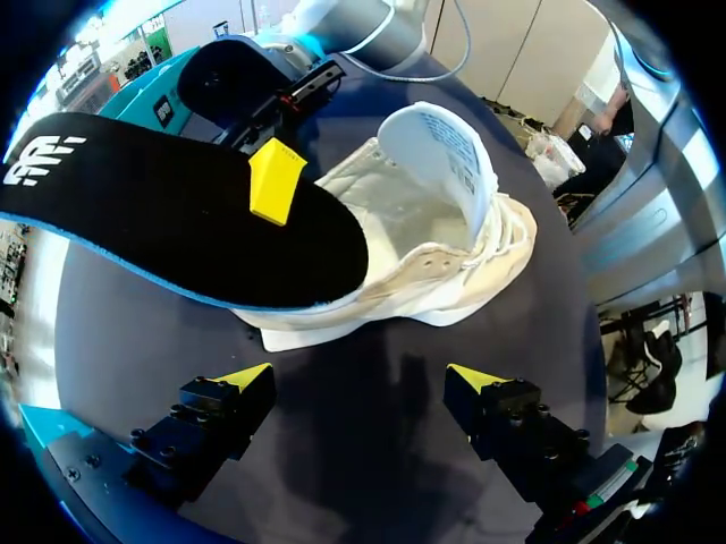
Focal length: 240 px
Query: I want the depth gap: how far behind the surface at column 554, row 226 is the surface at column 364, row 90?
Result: About 0.083 m.
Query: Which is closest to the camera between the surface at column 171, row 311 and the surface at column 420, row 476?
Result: The surface at column 420, row 476.
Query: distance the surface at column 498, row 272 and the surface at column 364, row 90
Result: About 0.405 m.
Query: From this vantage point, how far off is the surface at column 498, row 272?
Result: About 0.172 m.
